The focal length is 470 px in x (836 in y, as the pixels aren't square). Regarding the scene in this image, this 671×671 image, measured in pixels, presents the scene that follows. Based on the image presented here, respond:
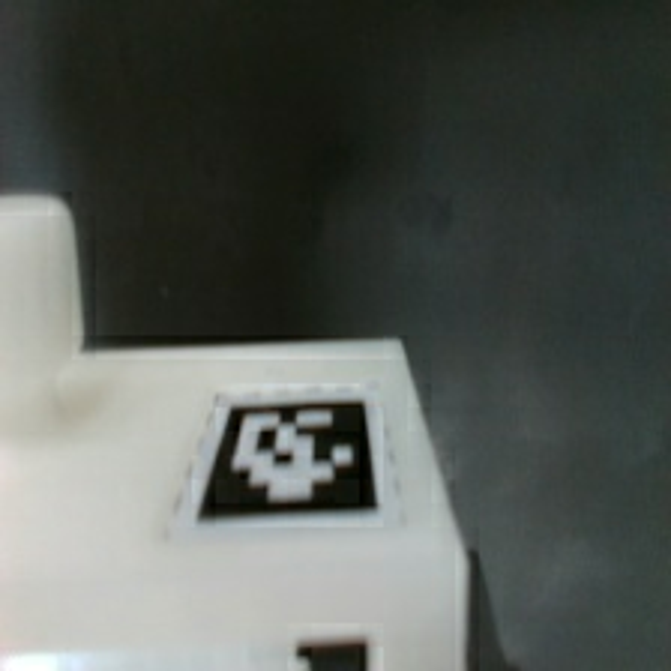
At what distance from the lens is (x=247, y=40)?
11.8 centimetres

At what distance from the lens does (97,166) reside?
12.3 cm

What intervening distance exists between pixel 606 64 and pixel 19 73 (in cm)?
14.8

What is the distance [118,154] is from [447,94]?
0.279ft

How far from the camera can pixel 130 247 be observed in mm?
127

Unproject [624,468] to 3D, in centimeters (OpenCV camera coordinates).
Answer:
(8.5, 2.3, 14.2)

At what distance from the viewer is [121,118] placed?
0.397ft

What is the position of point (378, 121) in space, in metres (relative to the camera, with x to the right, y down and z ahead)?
(0.010, -0.030, 0.122)

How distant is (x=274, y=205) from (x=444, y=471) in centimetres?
6.7

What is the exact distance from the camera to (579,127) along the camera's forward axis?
0.123m

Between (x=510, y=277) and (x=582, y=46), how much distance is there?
3.7cm

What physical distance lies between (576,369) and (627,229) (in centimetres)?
2.5

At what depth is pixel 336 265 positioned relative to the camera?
0.129 m

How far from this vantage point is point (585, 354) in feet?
0.444

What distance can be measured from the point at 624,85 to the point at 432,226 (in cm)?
5.2

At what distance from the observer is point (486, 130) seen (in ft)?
0.404

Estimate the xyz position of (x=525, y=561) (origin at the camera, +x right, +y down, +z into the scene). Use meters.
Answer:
(0.058, 0.041, 0.148)

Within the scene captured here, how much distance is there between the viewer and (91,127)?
12.1cm
